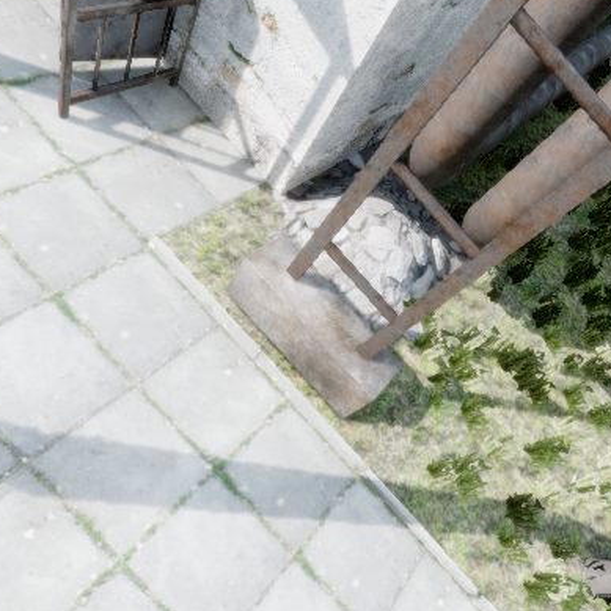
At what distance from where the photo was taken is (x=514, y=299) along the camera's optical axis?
24.0 ft

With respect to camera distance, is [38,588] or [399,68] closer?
[38,588]

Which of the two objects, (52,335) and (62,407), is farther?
(52,335)

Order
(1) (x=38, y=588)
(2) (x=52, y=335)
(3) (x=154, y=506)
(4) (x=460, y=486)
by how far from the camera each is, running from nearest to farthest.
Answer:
(1) (x=38, y=588), (3) (x=154, y=506), (2) (x=52, y=335), (4) (x=460, y=486)

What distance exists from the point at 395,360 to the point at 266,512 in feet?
6.18

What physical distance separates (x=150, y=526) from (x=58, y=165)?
3.42 meters

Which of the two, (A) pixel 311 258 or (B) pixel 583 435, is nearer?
(A) pixel 311 258

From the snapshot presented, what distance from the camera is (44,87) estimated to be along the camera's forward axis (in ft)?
17.7

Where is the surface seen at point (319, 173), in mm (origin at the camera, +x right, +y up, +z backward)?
(199, 1631, -6661)

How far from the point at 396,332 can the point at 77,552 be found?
2.98 meters

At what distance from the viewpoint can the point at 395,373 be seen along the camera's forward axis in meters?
4.81

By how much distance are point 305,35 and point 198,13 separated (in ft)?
4.49

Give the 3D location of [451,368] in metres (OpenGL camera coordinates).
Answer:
(1.68, -0.74, -5.62)

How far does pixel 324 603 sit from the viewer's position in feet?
13.1

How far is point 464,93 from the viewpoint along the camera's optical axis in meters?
4.76

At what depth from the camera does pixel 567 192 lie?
297 centimetres

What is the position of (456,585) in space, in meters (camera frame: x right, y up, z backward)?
(1.50, -2.78, -4.62)

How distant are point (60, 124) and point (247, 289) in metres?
2.44

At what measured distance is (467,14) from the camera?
5976 millimetres

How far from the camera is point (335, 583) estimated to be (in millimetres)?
4129

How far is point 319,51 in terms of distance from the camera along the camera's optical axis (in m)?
4.96

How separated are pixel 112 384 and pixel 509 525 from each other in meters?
4.42

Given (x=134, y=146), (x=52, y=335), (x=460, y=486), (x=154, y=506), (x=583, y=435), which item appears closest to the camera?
(x=154, y=506)
